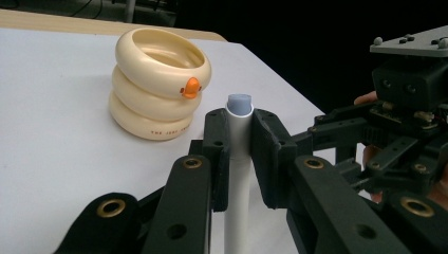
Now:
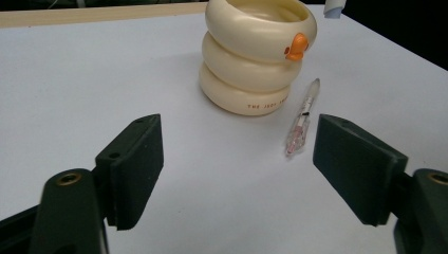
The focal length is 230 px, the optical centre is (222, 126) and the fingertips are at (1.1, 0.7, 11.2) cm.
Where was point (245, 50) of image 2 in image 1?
[148, 86]
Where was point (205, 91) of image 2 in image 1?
[114, 115]
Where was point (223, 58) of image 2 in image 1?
[130, 90]
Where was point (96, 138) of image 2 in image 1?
out of view
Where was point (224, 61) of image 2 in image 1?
[131, 92]
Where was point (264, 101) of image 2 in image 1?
[166, 128]
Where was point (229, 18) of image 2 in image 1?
[135, 58]
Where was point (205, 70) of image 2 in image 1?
[114, 97]
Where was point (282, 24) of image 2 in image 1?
[179, 69]
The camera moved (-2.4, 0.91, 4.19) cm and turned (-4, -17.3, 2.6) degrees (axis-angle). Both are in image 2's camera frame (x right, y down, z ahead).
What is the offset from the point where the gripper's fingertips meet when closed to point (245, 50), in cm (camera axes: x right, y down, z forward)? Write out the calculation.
In image 1: (148, 86)
Lens distortion: small
Corrected for the turn = (148, 86) rotated by (4, 17.3, -2.6) degrees = (217, 73)
Shift in x = 217 - 245 = -28 px
Pixels from centre = 217 - 222 = -5 px
Depth = (focal length × move right - pixels from centre × move ahead) / shift = (230 × (-2.4) - (-5) × 4.19) / (-28) = (-552 - (-20.95)) / (-28) = -531.05 / (-28) = 19.0 cm
Right of the camera = (x - centre x) × depth / focal length = (245 - 222) × 19.0 / 230 = 1.9 cm
Down from the camera = (y - centre y) × depth / focal length = (50 - 126) × 19.0 / 230 = -6.3 cm
From the fingertips = (right, down, depth) - fingertips = (1.9, -6.3, 19.0) - (1.1, 0.7, 11.2) = (0.8, -7.0, 7.8) cm
Between the fingers? no
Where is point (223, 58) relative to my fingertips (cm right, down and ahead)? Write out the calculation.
In image 1: (130, 90)
Lens distortion: small
Corrected for the turn = (130, 90) rotated by (4, 17.3, -2.6) degrees = (201, 79)
Shift in x = 201 - 223 = -22 px
Pixels from centre = 201 - 222 = -21 px
Depth = (focal length × move right - pixels from centre × move ahead) / shift = (230 × (-2.4) - (-21) × 4.19) / (-22) = (-552 - (-87.99)) / (-22) = -464.01 / (-22) = 21.1 cm
Right of the camera = (x - centre x) × depth / focal length = (223 - 222) × 21.1 / 230 = 0.1 cm
Down from the camera = (y - centre y) × depth / focal length = (58 - 126) × 21.1 / 230 = -6.2 cm
From the fingertips = (right, down, depth) - fingertips = (0.1, -6.2, 21.1) - (1.1, 0.7, 11.2) = (-1.0, -6.9, 9.9) cm
Between the fingers? no
